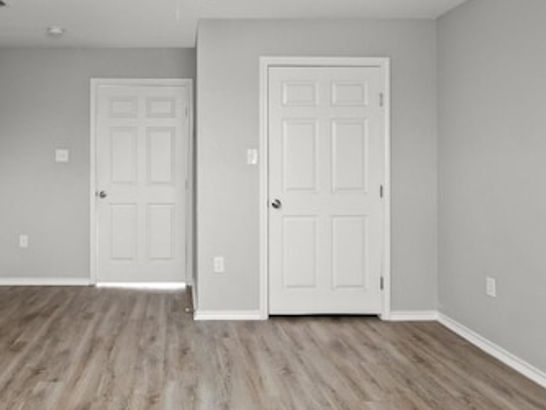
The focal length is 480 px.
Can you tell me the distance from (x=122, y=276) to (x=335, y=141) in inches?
97.6

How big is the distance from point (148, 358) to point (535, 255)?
239cm

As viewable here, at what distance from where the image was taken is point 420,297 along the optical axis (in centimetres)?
422

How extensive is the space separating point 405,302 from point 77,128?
3371mm

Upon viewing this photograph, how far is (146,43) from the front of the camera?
4.43m

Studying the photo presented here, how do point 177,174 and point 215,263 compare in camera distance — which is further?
point 177,174

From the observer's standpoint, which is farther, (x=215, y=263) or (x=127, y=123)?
(x=127, y=123)

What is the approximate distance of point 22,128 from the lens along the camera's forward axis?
14.6 feet

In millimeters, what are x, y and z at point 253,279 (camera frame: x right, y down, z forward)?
(-185, 586, 3949)

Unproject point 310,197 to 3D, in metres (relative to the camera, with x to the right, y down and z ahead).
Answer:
(0.27, -0.07, 4.00)

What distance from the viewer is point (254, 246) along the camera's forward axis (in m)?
3.93

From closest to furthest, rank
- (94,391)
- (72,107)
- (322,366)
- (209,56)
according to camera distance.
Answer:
(94,391)
(322,366)
(209,56)
(72,107)

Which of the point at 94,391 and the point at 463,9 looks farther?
the point at 463,9

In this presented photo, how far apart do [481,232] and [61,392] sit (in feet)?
9.49

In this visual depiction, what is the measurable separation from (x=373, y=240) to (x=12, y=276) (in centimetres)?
343

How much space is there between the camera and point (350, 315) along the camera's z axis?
4.18 metres

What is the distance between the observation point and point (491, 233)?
3.57 meters

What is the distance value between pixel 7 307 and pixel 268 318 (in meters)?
2.19

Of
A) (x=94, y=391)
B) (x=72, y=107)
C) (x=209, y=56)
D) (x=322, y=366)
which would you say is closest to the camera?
(x=94, y=391)

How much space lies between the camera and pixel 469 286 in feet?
12.6

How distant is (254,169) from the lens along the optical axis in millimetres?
3878

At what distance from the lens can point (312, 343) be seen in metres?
3.54

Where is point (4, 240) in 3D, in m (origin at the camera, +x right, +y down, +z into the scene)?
(-2.70, 0.37, 4.48)
